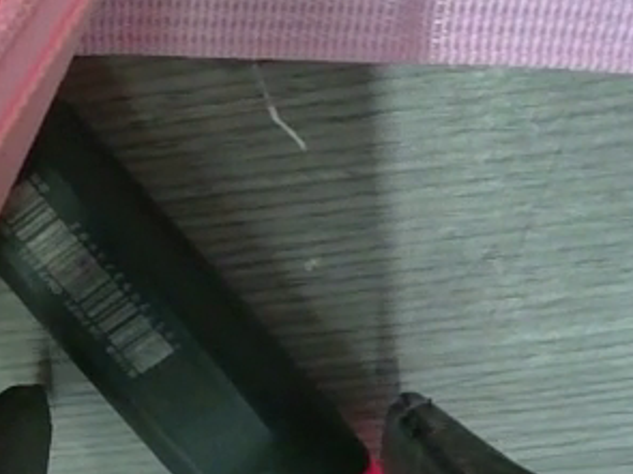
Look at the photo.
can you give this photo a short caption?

dark object with a barcode beside pink mesh

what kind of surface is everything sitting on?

a grey wood-grain surface

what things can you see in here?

dark barcoded object, pink mesh material, black gripper tips

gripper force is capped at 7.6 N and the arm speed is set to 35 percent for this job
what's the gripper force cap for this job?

7.6 N

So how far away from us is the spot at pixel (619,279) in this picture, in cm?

Approximately 15.0 cm.

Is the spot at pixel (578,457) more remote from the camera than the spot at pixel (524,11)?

Yes

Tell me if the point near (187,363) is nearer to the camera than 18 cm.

Yes

